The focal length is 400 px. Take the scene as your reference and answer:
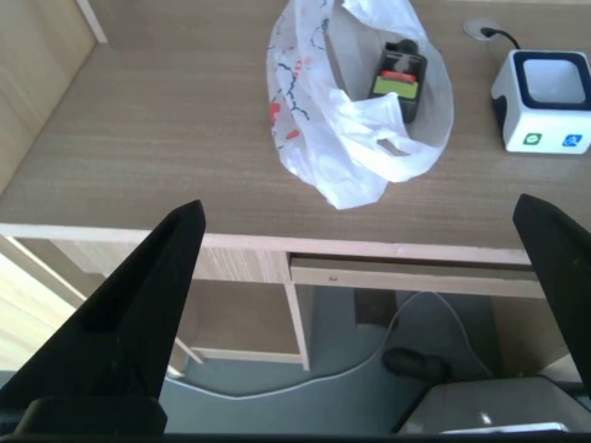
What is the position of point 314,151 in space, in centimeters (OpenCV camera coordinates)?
(2.0, -7.0, 41.4)

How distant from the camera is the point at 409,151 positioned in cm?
36.3

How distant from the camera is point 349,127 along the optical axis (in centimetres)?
34.4

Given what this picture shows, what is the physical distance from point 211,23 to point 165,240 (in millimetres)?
637

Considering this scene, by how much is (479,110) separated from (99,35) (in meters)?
0.55

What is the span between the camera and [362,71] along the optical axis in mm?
545

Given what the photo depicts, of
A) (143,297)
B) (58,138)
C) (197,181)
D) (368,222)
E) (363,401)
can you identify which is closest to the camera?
(143,297)

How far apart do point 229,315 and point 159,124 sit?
0.58m

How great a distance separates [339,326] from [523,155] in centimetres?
71.3

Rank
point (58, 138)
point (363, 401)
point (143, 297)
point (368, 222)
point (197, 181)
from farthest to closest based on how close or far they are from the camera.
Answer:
point (363, 401) → point (58, 138) → point (197, 181) → point (368, 222) → point (143, 297)

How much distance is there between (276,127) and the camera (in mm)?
475

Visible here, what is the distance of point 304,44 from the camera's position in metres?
0.42

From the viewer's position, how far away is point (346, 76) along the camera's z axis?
1.763 ft

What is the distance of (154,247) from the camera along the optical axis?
0.10 meters

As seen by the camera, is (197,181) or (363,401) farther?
(363,401)

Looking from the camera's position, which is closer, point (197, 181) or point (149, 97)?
point (197, 181)

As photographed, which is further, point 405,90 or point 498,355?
point 498,355

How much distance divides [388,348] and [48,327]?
73.8 centimetres

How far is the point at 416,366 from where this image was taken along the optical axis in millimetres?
992

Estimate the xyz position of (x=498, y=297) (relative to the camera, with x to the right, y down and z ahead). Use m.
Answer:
(0.534, 0.201, 1.039)

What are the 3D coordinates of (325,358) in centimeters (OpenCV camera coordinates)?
(7.8, 34.9, 102.5)

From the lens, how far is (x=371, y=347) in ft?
3.38

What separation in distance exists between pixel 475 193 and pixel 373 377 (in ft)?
2.26
